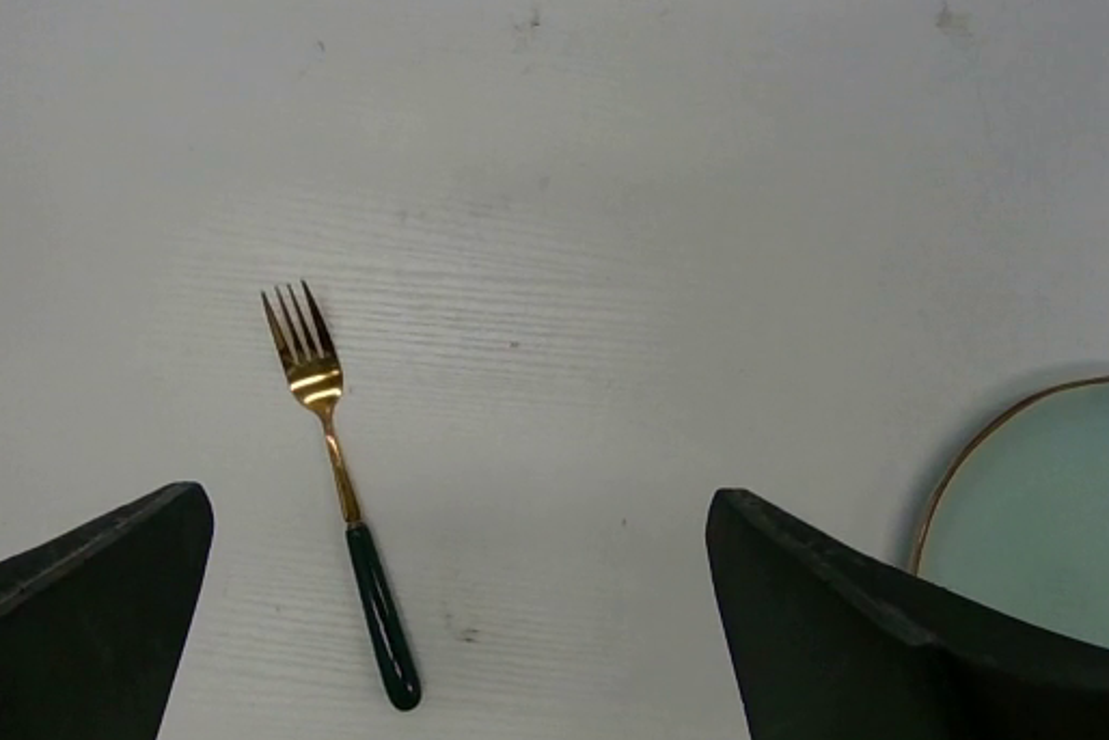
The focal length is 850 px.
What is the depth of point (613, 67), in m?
0.374
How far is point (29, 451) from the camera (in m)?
0.367
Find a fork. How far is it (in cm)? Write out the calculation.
Position in the image: (305, 344)
Edges: (287, 290), (418, 701)
Size in the image = √((418 − 287)² + (701 − 290)²) = 431 px
True size ≈ 18.9 cm
Distance from the camera = focal length × true size ÷ size in the image = 850 × 18.9 ÷ 431 = 37.3 cm
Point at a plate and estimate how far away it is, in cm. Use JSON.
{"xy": [1056, 521], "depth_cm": 38.4}
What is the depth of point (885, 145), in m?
0.380
